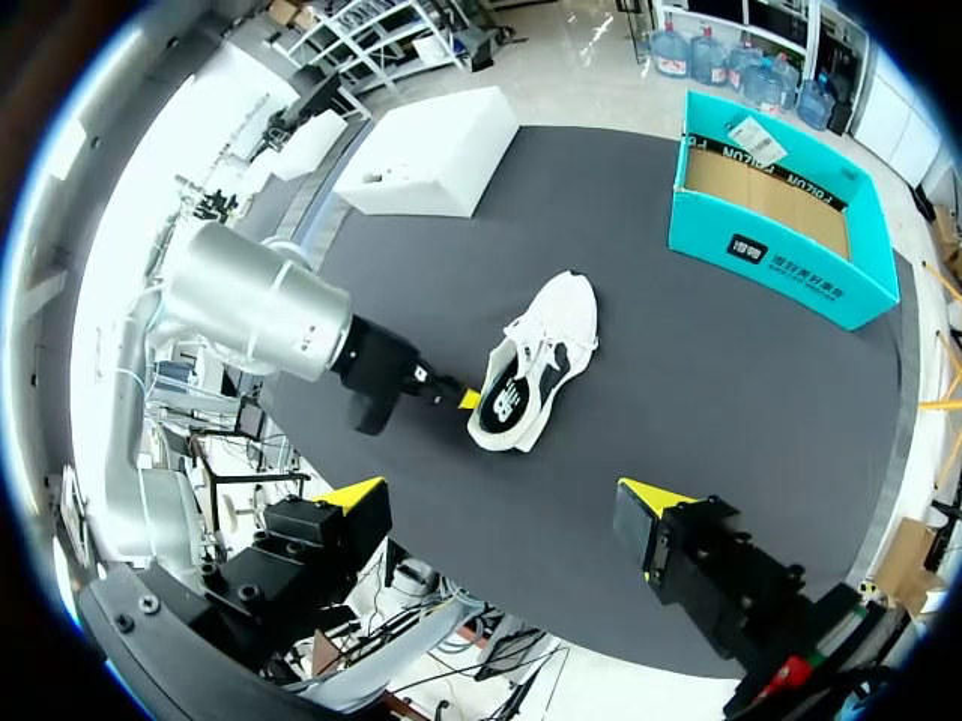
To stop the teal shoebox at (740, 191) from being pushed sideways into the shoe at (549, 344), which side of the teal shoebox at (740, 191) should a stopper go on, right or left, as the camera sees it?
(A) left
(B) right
(A)
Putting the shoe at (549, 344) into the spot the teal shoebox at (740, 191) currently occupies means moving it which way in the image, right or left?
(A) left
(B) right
(B)
